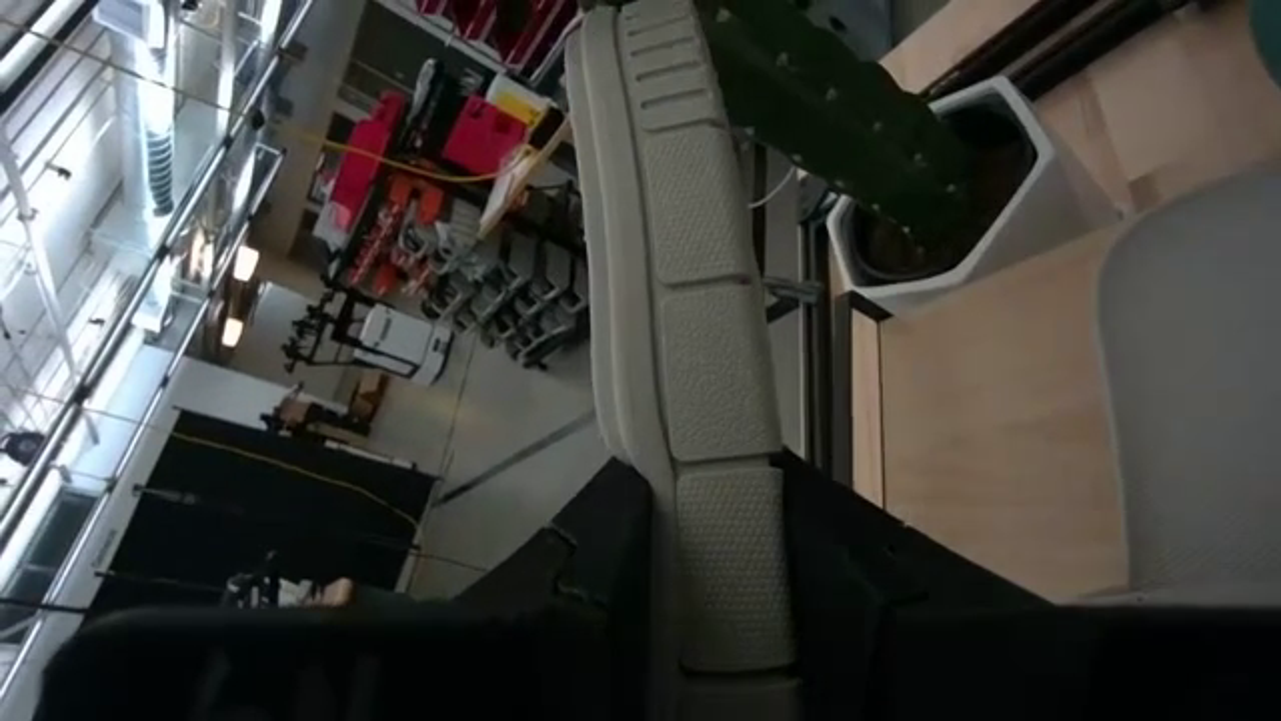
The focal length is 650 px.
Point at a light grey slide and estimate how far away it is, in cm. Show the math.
Location: (683, 373)
Edges: (594, 373), (769, 354)
Span in pixels = √((769 - 594)² + (373 - 354)²) = 176 px
Real span ≈ 2.6 cm
Depth = focal length · real span / span in pixels = 650 · 2.6 / 176 = 9.6 cm
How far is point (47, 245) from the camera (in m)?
4.137
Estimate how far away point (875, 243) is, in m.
0.406
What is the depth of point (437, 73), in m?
2.934
